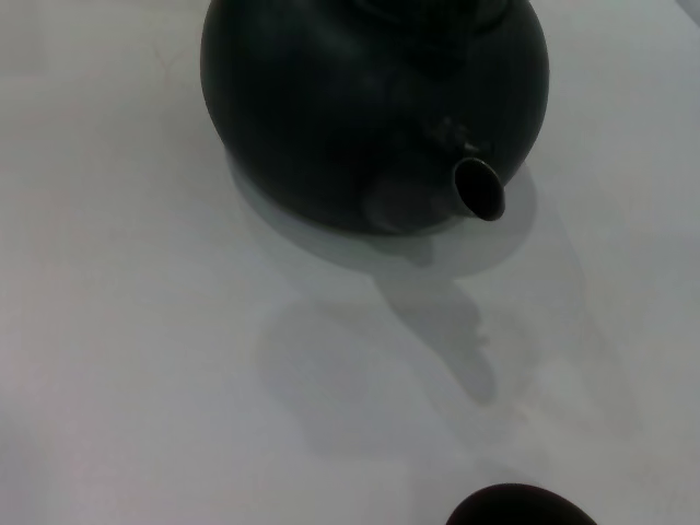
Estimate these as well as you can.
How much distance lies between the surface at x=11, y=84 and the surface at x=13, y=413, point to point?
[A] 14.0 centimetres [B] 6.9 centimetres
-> [A] 14.0 centimetres
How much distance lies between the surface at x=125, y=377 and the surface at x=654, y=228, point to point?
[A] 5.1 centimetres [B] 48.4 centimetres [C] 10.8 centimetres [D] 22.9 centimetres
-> [D] 22.9 centimetres
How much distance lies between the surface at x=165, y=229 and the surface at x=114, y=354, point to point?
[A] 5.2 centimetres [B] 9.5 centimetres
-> [A] 5.2 centimetres
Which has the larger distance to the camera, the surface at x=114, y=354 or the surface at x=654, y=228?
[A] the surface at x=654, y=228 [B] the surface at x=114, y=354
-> [A] the surface at x=654, y=228
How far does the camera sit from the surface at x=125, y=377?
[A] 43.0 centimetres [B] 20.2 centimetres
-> [B] 20.2 centimetres
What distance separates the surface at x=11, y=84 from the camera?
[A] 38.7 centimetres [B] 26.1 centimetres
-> [B] 26.1 centimetres
